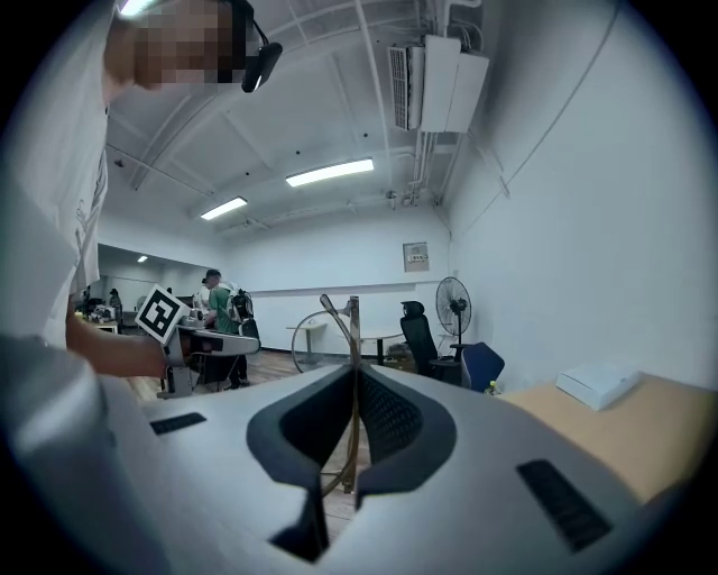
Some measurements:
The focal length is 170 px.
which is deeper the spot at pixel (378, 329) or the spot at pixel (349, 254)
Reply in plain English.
The spot at pixel (349, 254) is further.
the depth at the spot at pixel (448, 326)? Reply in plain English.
It's about 7.4 feet away.
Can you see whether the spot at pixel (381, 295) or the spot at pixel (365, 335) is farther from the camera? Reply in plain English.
It's the spot at pixel (381, 295).
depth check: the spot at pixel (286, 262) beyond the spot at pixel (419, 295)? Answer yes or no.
yes
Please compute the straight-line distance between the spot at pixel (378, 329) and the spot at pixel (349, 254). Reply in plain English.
The distance is about 5.6 feet.
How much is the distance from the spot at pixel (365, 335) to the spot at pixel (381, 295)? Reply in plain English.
4.3 feet
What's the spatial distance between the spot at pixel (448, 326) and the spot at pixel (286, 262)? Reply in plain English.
Straight line: 11.1 feet.
